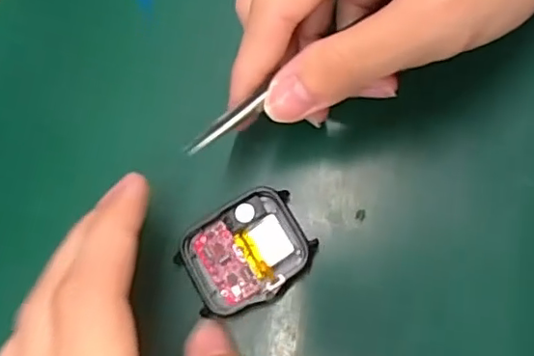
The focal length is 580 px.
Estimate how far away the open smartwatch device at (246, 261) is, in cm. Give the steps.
Edges: (202, 312), (317, 242)
True span ≈ 5.0 cm
Apparent span = sqrt((317 - 202)^2 + (312 - 242)^2) = 135 px
Depth = focal length * true span / apparent span = 580 * 5.0 / 135 = 21.5 cm
